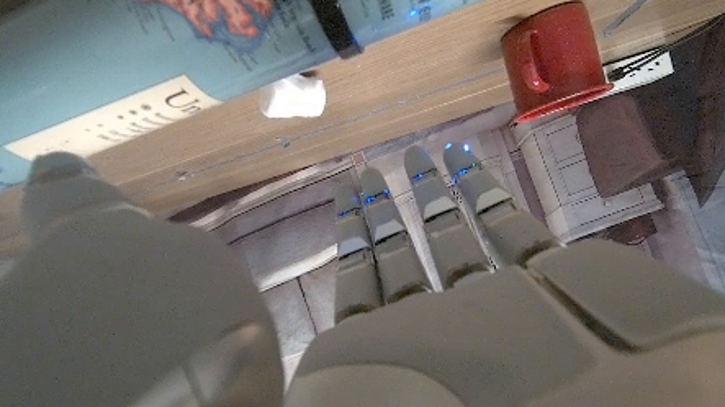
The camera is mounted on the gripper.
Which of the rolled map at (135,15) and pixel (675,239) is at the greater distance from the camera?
Pixel (675,239).

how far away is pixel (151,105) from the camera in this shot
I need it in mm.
About 137 mm.

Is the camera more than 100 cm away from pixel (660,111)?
No.

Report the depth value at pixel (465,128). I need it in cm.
About 75 cm.

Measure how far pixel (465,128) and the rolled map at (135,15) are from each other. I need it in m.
About 0.70 m.

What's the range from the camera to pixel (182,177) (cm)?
About 53 cm.

